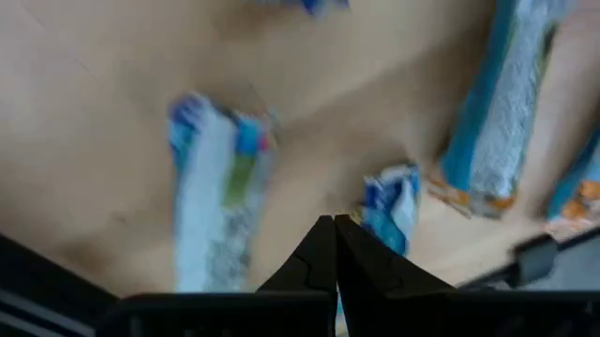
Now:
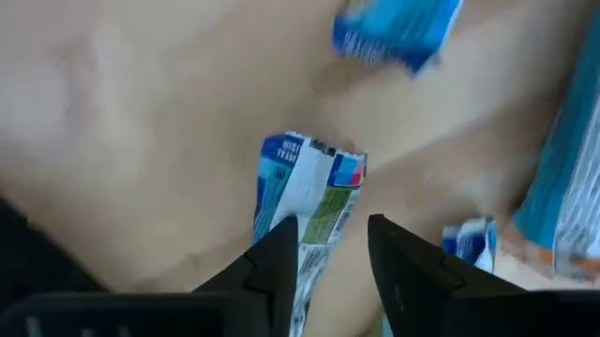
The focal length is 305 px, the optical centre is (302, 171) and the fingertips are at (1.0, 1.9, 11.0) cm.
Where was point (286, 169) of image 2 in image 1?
[195, 136]
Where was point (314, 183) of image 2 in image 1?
[222, 152]
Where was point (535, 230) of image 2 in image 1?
[453, 176]
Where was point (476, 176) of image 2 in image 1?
[404, 121]
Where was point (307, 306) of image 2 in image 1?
[244, 261]
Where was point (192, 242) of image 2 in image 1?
[115, 203]
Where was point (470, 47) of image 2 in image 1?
out of view
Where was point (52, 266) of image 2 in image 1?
out of view
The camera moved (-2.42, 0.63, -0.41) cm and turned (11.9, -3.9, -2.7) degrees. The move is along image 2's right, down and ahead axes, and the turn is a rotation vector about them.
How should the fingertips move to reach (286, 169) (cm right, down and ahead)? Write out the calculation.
Same point in image 1: (195, 136)
Lens distortion: small
Corrected for the turn = (195, 136) rotated by (-11.9, 3.9, 2.7) degrees = (218, 195)
Shift in x = 218 - 286 = -68 px
Pixels from centre = 218 - 302 = -84 px
Depth = (focal length * move right - pixels from centre * move ahead) / shift = (305 * (-2.42) - (-84) * (-0.41)) / (-68) = (-738.1 - 34.44) / (-68) = -772.54 / (-68) = 11.4 cm
Right of the camera = (x - centre x) * depth / focal length = (286 - 302) * 11.4 / 305 = -0.6 cm
Down from the camera = (y - centre y) * depth / focal length = (169 - 171) * 11.4 / 305 = -0.1 cm
Offset = (right, down, depth) - fingertips = (-0.6, -0.1, 11.4) - (1.0, 1.9, 11.0) = (-1.6, -2.0, 0.4) cm
Would the fingertips close on that exact spot? maybe
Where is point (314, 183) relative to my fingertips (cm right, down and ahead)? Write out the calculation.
Same point in image 1: (222, 152)
Lens distortion: small
Corrected for the turn = (222, 152) rotated by (-11.9, 3.9, 2.7) degrees = (243, 212)
Shift in x = 243 - 314 = -71 px
Pixels from centre = 243 - 302 = -59 px
Depth = (focal length * move right - pixels from centre * move ahead) / shift = (305 * (-2.42) - (-59) * (-0.41)) / (-71) = (-738.1 - 24.19) / (-71) = -762.29 / (-71) = 10.7 cm
Right of the camera = (x - centre x) * depth / focal length = (314 - 302) * 10.7 / 305 = 0.4 cm
Down from the camera = (y - centre y) * depth / focal length = (183 - 171) * 10.7 / 305 = 0.4 cm
Offset = (right, down, depth) - fingertips = (0.4, 0.4, 10.7) - (1.0, 1.9, 11.0) = (-0.6, -1.5, -0.3) cm
Would the fingertips close on that exact spot? maybe
